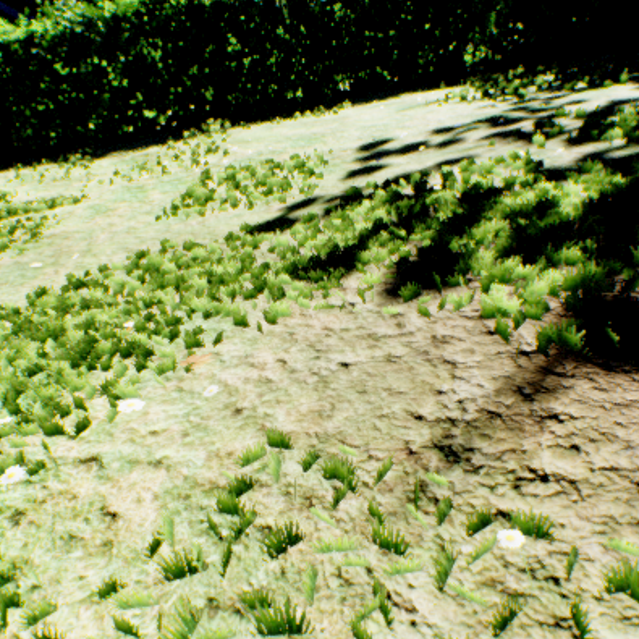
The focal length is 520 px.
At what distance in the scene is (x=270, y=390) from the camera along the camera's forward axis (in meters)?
1.97

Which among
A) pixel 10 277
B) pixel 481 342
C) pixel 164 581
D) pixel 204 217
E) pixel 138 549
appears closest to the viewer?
pixel 164 581

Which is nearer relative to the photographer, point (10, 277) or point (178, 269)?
point (178, 269)

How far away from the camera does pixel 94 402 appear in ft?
7.04

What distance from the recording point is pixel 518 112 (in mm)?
5839

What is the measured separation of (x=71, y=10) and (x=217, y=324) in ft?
33.1

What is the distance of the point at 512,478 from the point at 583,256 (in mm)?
1508

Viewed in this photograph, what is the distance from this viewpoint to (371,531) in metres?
1.28

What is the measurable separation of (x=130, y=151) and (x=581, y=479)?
9466 millimetres

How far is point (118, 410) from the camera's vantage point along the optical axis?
6.41ft

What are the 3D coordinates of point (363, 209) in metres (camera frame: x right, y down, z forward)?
(0.30, -0.76, 3.76)

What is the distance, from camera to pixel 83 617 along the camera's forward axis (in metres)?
1.18

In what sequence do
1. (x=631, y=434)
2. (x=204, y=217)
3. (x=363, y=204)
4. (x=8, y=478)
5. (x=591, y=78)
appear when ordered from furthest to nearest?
(x=591, y=78)
(x=204, y=217)
(x=363, y=204)
(x=8, y=478)
(x=631, y=434)

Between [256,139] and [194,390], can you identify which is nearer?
[194,390]

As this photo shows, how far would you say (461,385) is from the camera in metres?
1.82

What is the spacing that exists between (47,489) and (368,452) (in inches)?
42.5

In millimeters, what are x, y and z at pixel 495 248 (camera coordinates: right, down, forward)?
(875, -342, 2639)

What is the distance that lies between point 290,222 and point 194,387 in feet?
7.36

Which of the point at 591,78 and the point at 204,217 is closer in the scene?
the point at 204,217

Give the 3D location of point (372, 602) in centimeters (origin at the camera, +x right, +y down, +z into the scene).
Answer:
(11, 58, 101)

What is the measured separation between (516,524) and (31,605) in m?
1.14

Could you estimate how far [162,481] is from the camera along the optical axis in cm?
161

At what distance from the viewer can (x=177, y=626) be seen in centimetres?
103
